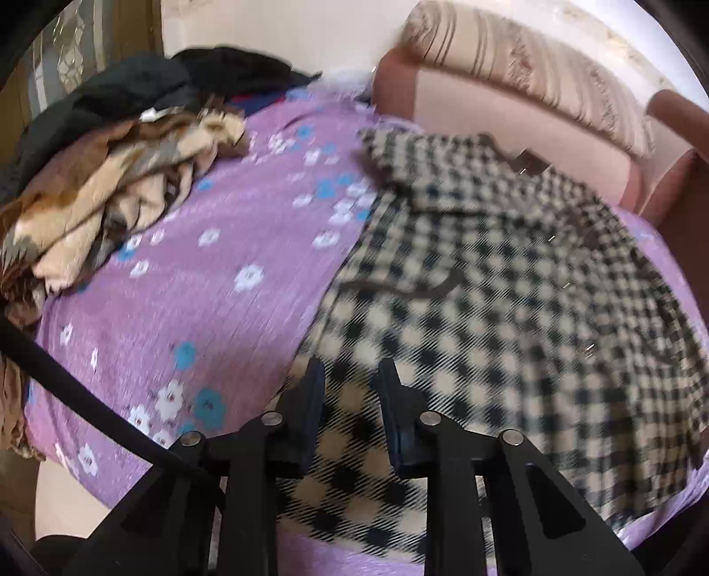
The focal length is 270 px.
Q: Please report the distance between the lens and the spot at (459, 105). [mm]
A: 462 mm
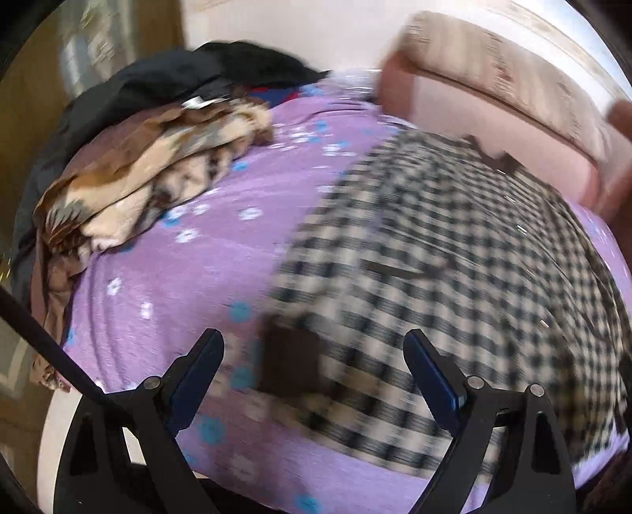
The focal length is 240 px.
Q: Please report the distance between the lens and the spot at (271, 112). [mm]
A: 466 mm
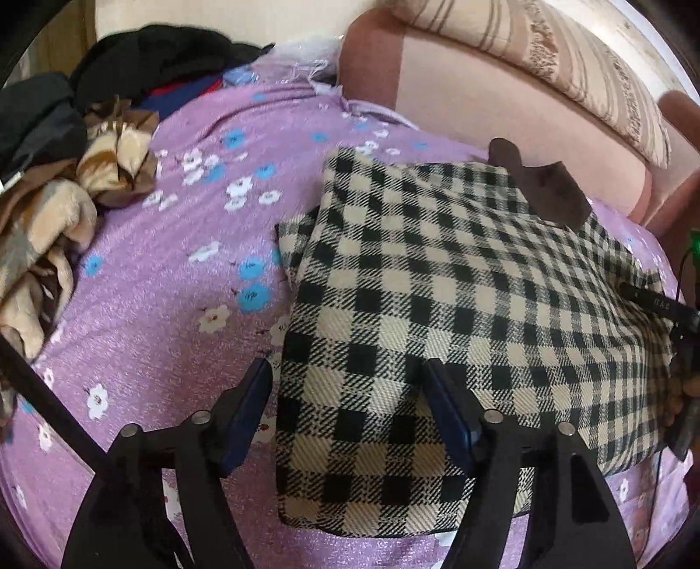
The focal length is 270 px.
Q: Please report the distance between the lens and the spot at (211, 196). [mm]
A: 217 mm
